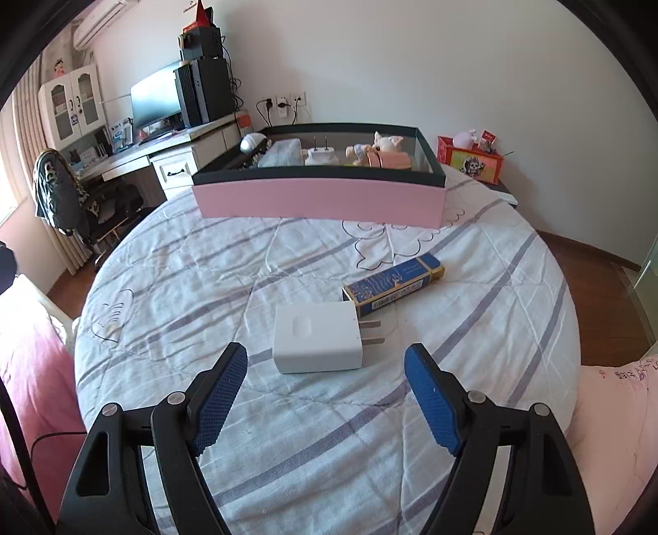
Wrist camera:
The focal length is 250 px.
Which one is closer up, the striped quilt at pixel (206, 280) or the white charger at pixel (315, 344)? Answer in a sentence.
Of the striped quilt at pixel (206, 280) and the white charger at pixel (315, 344), the camera is closer to the white charger.

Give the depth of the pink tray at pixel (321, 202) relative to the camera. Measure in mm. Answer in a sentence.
The distance from the camera to the pink tray at pixel (321, 202) is 248 mm.

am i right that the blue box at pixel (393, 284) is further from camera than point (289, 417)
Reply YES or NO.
YES

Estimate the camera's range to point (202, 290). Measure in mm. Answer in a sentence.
The camera is separated from point (202, 290) by 196 mm.

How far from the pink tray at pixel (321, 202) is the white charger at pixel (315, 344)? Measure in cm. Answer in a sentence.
In the real scene, the white charger at pixel (315, 344) and the pink tray at pixel (321, 202) are separated by 16.1 cm, point to point.

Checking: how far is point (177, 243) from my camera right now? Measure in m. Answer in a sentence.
The estimated depth of point (177, 243) from the camera is 0.251 m.

